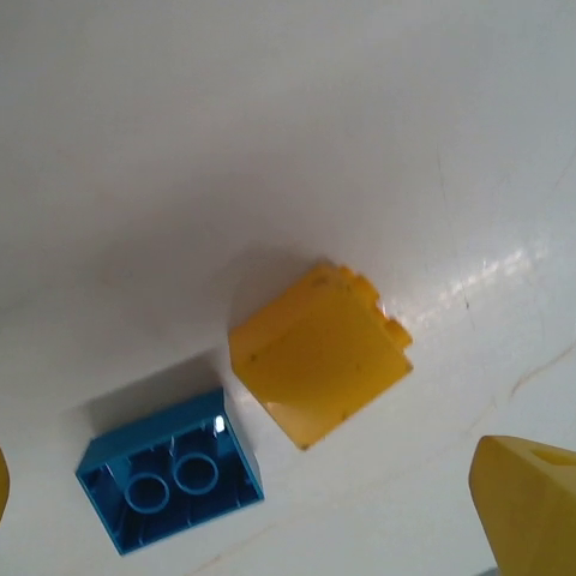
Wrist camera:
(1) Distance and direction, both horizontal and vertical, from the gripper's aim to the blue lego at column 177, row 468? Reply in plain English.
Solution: The in-plane displacement between the gripper axis and the blue lego at column 177, row 468 amounts to 0.7 inches to the left and 1.4 inches down.
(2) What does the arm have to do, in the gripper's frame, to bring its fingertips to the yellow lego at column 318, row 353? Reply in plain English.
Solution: The TCP reaches the yellow lego at column 318, row 353 after a tool-frame translation of 0.8 inches to the right, 0.1 inches up and 1.4 inches forward.
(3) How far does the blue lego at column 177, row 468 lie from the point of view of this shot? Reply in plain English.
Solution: Judging by eye, the blue lego at column 177, row 468 is 5.5 inches from the camera.
